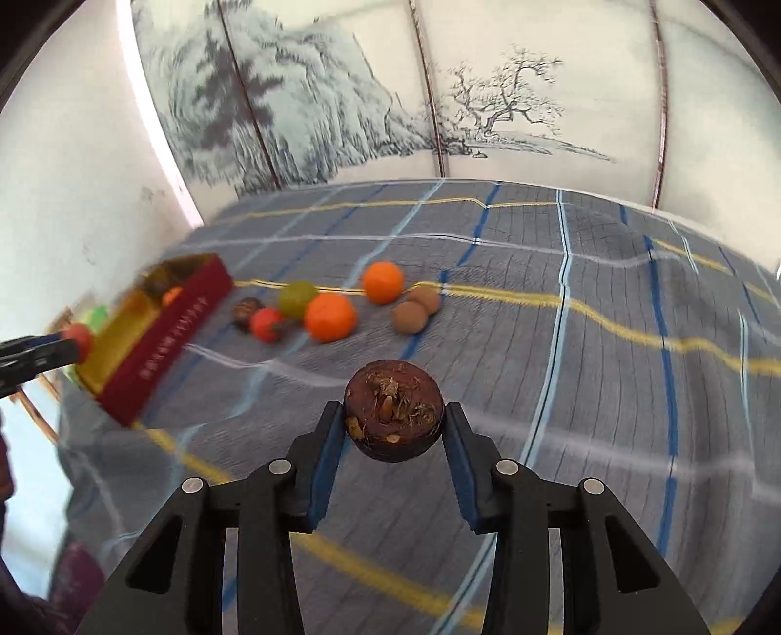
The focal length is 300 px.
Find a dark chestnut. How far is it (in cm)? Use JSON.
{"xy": [394, 406], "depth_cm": 10.5}
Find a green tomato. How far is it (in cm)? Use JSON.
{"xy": [297, 296], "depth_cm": 25.0}
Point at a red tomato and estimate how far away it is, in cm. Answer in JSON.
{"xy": [267, 323], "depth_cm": 24.2}
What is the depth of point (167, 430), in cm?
17.0
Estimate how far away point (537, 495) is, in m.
0.06
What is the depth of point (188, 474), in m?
0.16
